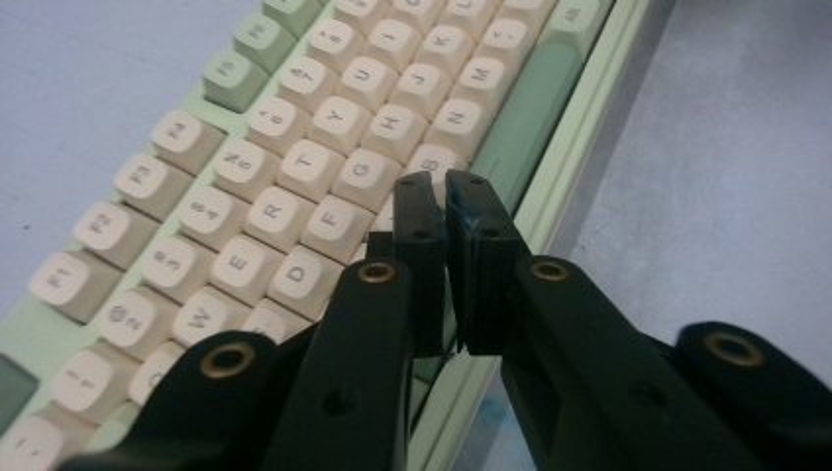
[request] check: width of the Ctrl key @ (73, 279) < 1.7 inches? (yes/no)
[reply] Yes.
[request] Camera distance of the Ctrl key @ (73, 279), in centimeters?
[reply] About 12.6 centimeters from the camera.
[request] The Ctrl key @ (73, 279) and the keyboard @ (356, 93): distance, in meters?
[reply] That's roughly 0.105 meters.
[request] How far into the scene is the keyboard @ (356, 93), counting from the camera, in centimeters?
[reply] Roughly 14.5 centimeters.
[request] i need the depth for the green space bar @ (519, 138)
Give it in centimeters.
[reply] The camera is 13.0 centimeters from the green space bar @ (519, 138).
